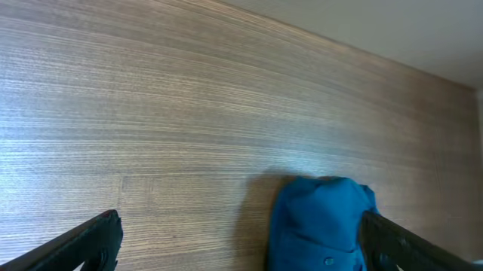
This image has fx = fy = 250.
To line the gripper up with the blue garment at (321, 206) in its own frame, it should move 5 inches to the right and 7 inches down.
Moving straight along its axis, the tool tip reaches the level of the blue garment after 8 inches.
